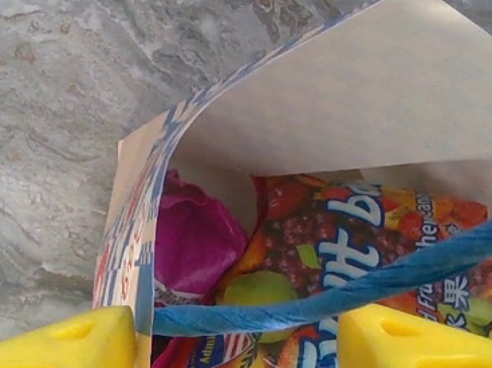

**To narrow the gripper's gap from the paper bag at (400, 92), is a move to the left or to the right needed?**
Right

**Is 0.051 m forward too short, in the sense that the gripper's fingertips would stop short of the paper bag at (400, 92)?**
Yes

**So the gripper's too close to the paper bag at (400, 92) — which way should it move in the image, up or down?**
Down

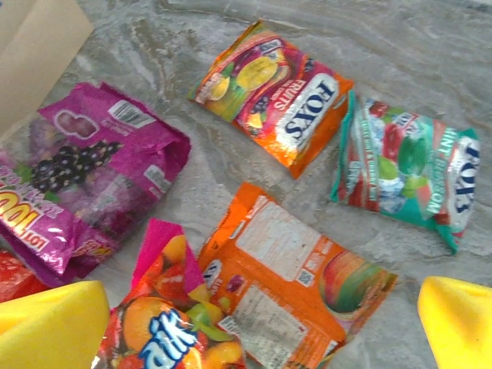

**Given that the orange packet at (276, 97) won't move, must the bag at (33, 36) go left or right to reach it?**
Right

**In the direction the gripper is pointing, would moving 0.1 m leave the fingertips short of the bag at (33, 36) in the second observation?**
Yes

